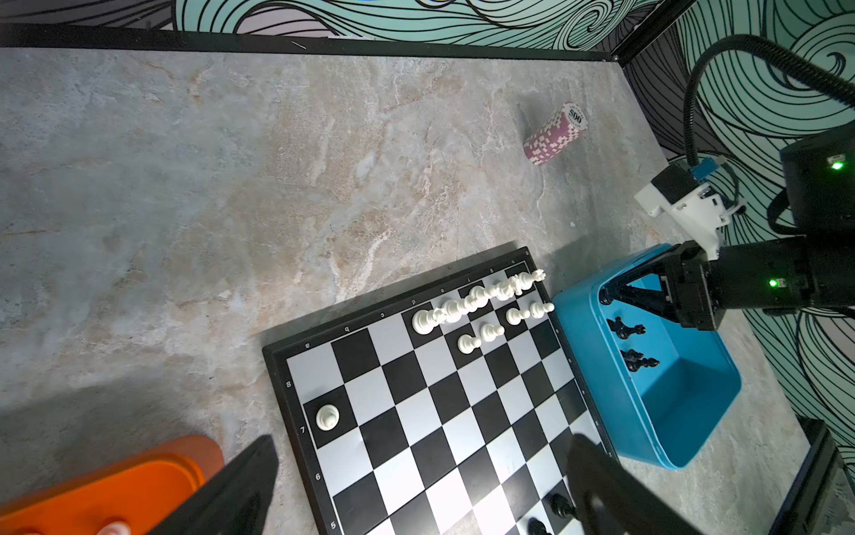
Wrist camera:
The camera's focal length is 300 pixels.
**Quick one: the white pawn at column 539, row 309 relative to the gripper fingertips, in cm, axes x right, y down, z forward?**
(12.4, -1.7, 22.1)

